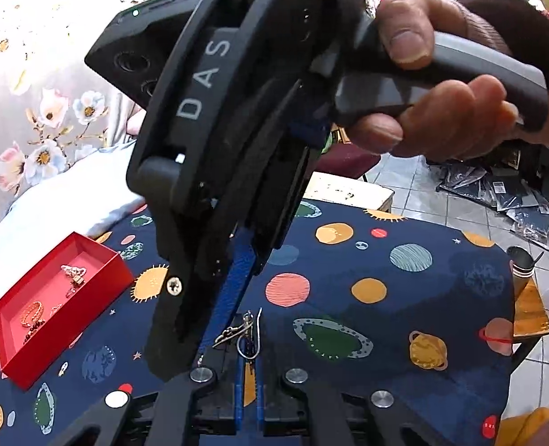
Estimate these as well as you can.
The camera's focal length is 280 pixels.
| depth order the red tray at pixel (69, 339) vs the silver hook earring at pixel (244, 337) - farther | The red tray |
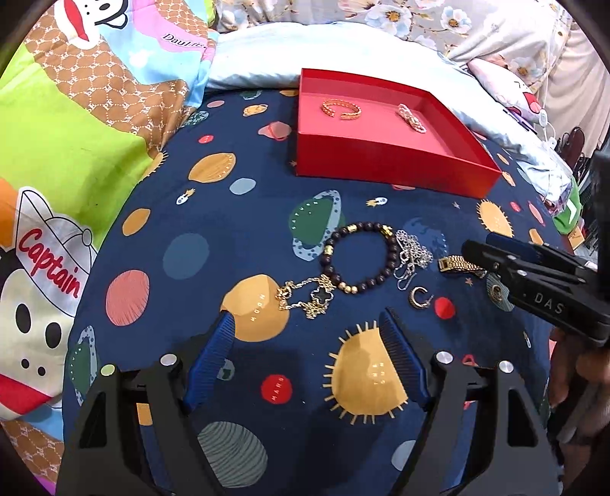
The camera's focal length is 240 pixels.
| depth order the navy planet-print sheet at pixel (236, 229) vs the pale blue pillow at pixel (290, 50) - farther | The pale blue pillow |
